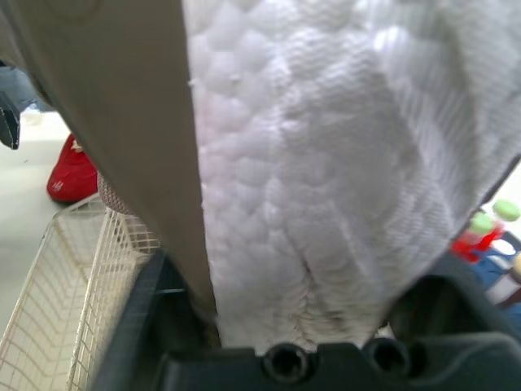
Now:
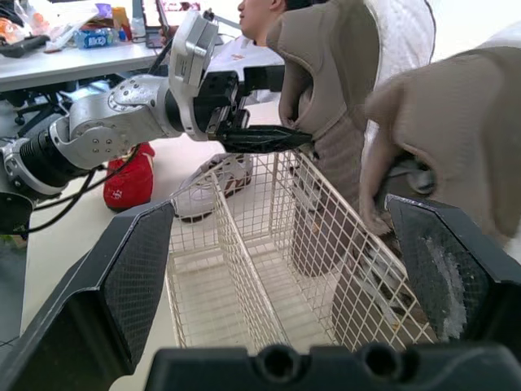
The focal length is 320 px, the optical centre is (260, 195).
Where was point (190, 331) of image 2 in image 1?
[72, 340]
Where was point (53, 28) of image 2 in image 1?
out of view
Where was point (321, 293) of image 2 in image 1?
hidden
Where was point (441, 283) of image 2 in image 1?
on the gripper
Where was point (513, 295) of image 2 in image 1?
on the gripper
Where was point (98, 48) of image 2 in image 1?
hidden
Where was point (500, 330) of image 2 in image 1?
on the gripper
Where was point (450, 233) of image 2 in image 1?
on the gripper
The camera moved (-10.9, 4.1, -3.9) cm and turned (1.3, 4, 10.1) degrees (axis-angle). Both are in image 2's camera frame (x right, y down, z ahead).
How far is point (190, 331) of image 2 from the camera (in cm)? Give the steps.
Match in image 1: (72, 340)
Lens distortion: small
Corrected for the turn = (72, 340) rotated by (-1.3, -4, -10.1) degrees = (69, 390)
Shift in x = 69 - 190 = -121 px
Pixels from centre = 69 - 260 = -191 px
Depth = (focal length × move right - pixels from centre × move ahead) / shift = (320 × (-10.9) - (-191) × (-3.9)) / (-121) = (-3488 - 744.9) / (-121) = -4232.9 / (-121) = 35.0 cm
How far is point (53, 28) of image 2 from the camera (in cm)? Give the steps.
Match in image 1: out of view, so can't triangulate
Depth by eye ≈ 117.2 cm
